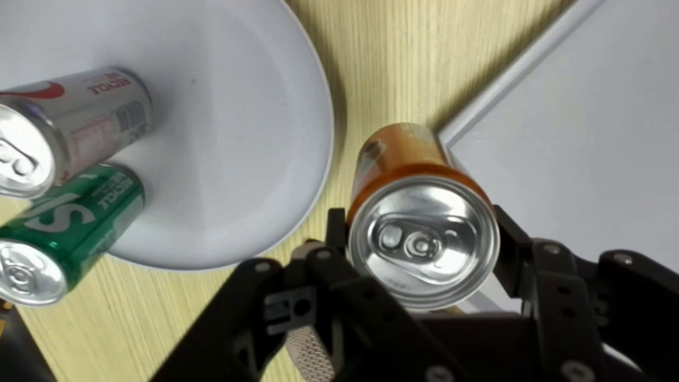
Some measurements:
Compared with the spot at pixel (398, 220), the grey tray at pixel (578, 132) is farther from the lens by 150 mm.
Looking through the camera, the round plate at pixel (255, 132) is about 301 mm away.
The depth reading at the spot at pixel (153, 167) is 315 mm.
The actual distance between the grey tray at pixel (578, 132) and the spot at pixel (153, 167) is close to 335 mm.
